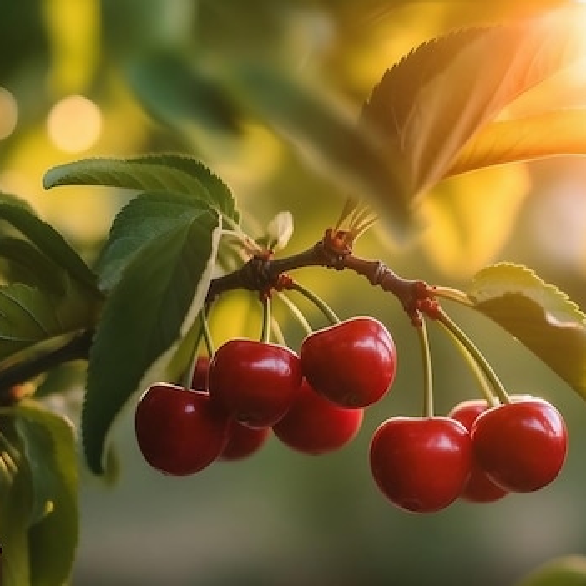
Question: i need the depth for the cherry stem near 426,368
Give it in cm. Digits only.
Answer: 44.8

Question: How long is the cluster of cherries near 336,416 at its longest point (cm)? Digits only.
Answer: 9.2

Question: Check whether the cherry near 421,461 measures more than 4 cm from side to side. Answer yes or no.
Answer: No.

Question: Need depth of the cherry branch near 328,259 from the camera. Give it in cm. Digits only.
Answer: 42.7

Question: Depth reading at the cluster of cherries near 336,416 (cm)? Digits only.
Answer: 45.7

